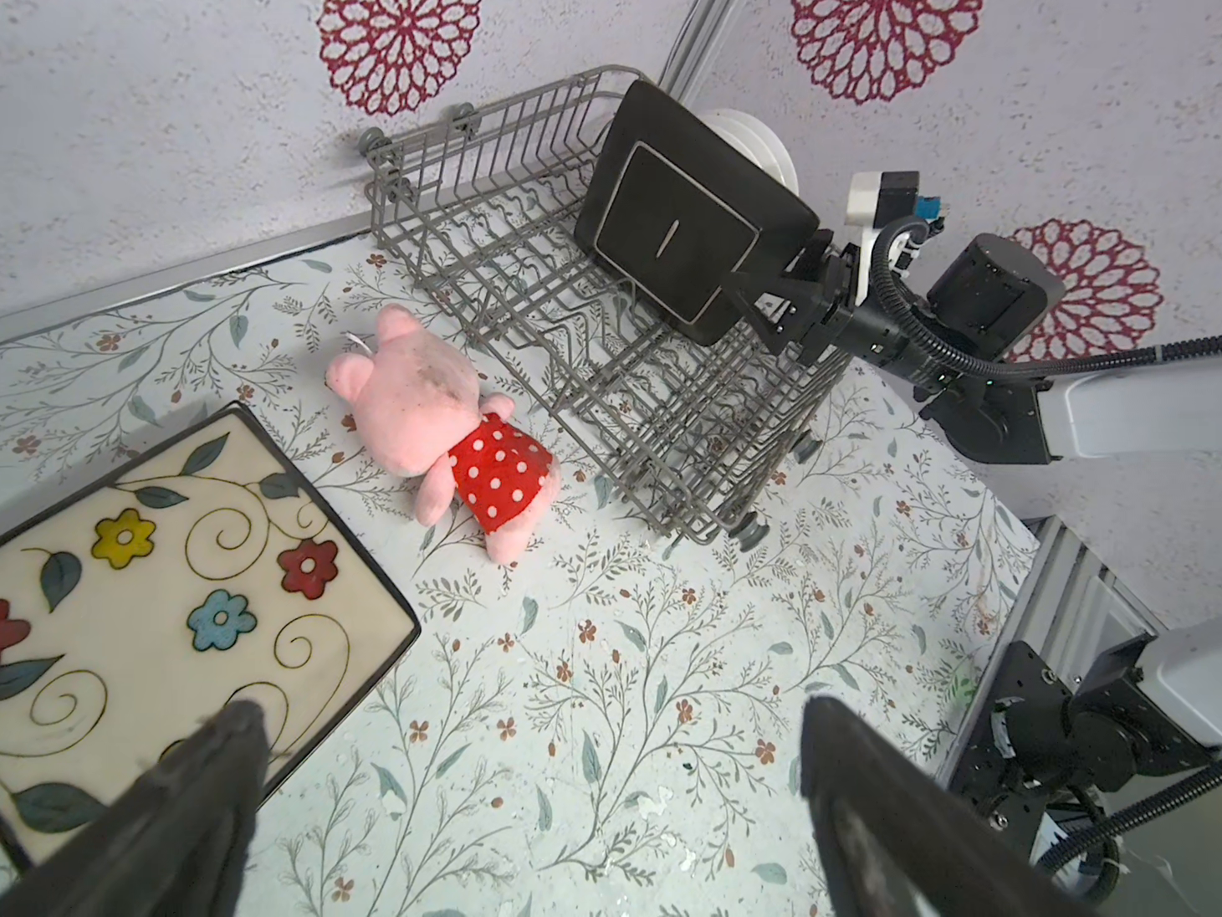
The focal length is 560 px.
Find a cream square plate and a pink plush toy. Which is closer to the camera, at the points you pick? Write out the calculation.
Cream square plate: at (190, 591), depth ≈ 36.3 cm
Pink plush toy: at (435, 433), depth ≈ 42.5 cm
Depths: 36.3 < 42.5
Closer to the camera: cream square plate
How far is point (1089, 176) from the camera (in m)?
0.57
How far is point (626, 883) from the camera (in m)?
0.38
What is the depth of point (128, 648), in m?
0.34
